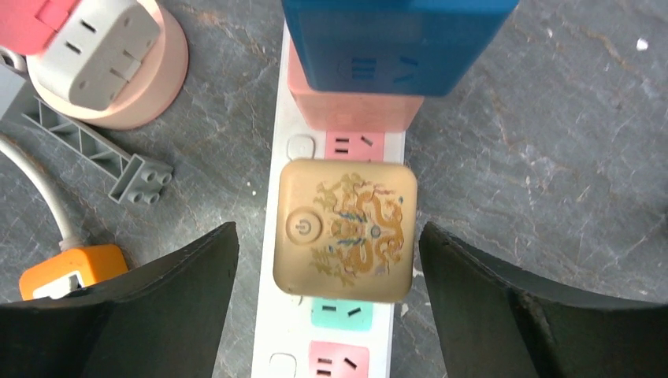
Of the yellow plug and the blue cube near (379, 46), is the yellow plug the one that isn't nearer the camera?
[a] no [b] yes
[b] yes
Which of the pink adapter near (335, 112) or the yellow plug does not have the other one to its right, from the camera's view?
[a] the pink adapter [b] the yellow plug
[a] the pink adapter
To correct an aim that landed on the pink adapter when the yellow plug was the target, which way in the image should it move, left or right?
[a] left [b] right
[a] left
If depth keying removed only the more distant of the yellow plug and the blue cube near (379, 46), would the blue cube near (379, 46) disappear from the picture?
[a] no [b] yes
[a] no
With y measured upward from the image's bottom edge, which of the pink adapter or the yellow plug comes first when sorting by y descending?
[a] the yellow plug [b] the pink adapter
[b] the pink adapter
